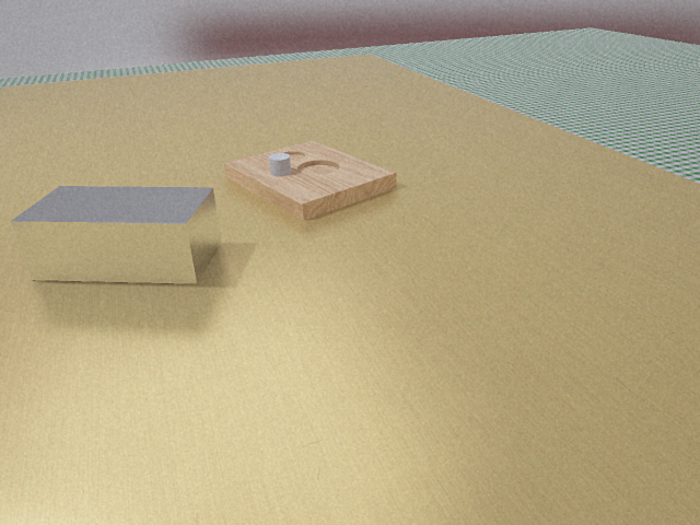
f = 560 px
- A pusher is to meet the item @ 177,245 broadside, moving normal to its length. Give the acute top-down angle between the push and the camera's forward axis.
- ~4°
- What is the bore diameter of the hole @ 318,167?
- ~46mm
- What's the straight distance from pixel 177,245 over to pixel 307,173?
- ~225mm
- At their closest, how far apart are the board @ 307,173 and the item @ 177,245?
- ~82mm
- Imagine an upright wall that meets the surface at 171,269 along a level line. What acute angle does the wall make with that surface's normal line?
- ~90°
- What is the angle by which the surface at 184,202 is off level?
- ~0°
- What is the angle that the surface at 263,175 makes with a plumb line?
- ~89°
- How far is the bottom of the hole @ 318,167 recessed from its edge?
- ~6mm
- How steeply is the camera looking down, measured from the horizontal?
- ~30°
